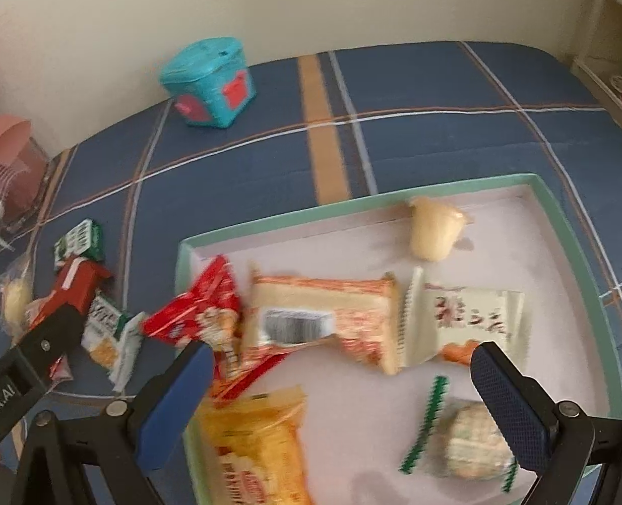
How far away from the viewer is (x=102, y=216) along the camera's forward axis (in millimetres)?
294

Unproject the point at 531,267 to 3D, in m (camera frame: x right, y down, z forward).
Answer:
(0.168, 0.012, 0.195)

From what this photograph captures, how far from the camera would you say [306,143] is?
0.279m

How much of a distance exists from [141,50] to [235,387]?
425 millimetres

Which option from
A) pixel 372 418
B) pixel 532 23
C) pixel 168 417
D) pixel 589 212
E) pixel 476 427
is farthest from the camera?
pixel 532 23

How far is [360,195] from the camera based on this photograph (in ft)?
0.812

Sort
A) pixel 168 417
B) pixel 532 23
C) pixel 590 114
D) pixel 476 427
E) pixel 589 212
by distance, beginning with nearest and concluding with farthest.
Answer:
pixel 168 417 < pixel 476 427 < pixel 589 212 < pixel 590 114 < pixel 532 23

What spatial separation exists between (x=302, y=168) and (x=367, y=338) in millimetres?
162

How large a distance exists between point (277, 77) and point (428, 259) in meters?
0.299

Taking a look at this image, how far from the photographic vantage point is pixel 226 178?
27.9cm

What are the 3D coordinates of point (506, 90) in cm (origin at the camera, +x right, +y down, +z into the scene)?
(23.3, -20.0, 28.5)

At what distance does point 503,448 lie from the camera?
131 millimetres

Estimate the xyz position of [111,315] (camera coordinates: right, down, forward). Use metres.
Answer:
(-0.164, 0.051, 0.212)

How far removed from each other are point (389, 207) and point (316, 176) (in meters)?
0.075

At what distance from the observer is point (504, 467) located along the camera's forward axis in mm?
125

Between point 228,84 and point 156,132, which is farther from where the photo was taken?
point 156,132

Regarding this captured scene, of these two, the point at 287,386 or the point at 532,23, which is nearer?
the point at 287,386

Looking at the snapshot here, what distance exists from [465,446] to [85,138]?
61.9 cm

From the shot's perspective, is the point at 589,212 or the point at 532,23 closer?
the point at 589,212

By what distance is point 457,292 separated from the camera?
0.180 metres

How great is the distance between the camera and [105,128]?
1.292ft

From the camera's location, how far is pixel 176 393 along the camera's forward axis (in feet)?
0.256

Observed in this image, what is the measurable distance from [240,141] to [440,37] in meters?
0.330
